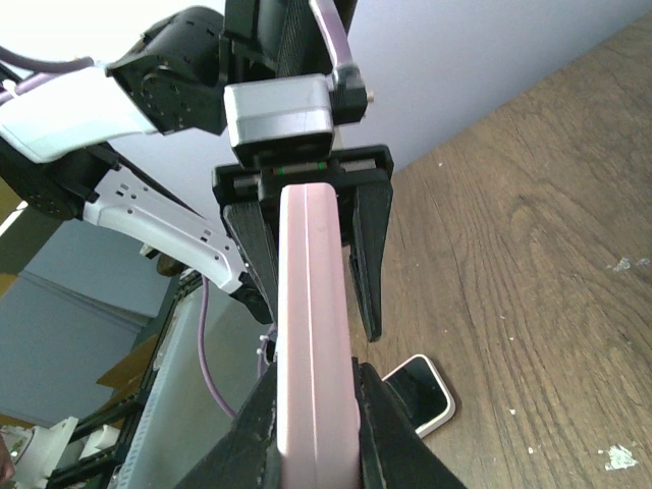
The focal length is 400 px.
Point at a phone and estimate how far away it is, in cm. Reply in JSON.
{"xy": [415, 382], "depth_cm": 40.9}
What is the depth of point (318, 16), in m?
0.192
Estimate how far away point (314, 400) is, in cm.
6.1
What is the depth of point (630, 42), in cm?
50.8
